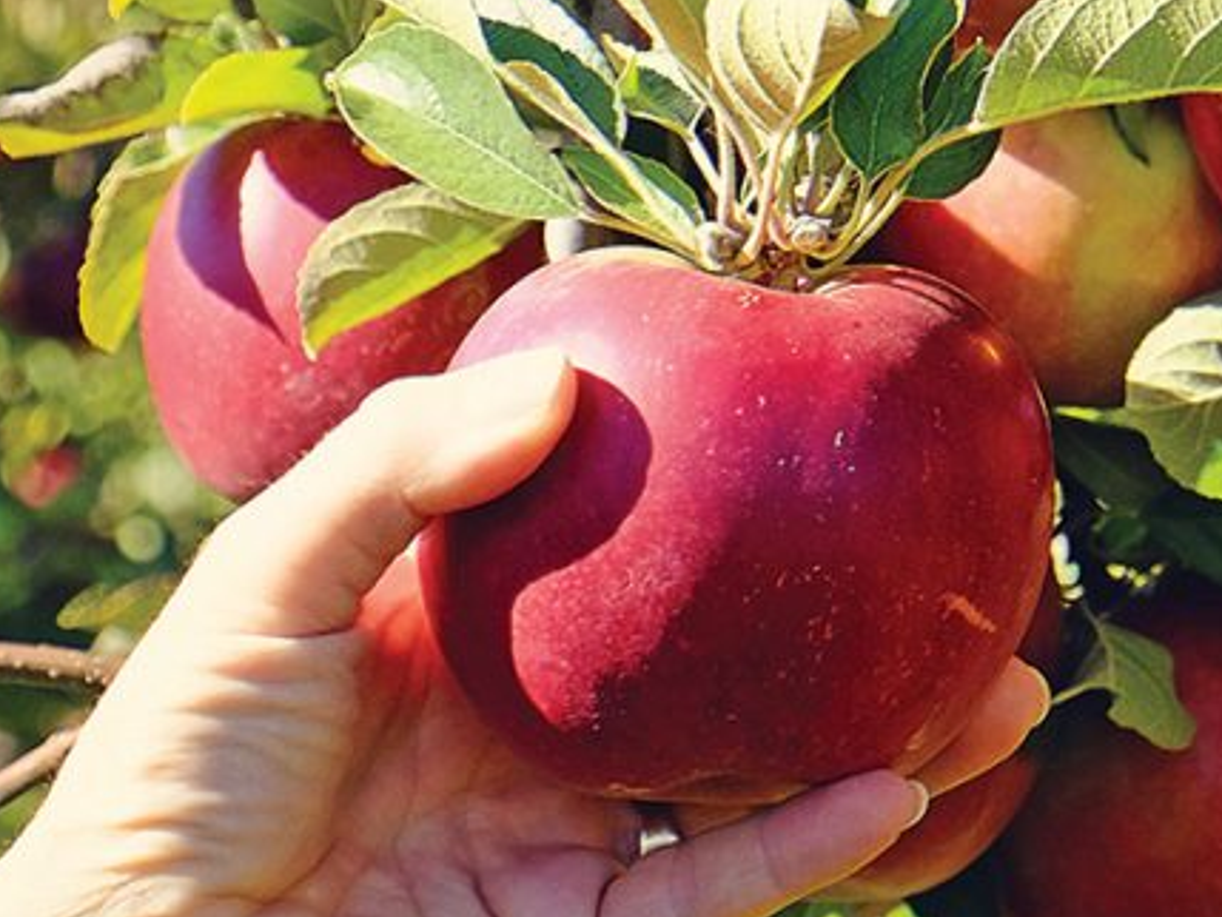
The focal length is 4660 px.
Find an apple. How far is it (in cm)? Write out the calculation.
Position in the image: (747, 531)
Edge pixels: (445, 659), (1041, 408)
Span in pixels = √((1041 − 445)² + (659 − 408)²) = 647 px
True span ≈ 8.6 cm
Depth = focal length × true span ÷ span in pixels = 4660 × 8.6 ÷ 647 = 61.9 cm
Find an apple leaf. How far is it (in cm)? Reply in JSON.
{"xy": [1163, 41], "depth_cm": 62.6}
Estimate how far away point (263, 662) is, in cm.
68.0
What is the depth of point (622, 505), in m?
0.613
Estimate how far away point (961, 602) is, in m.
0.631
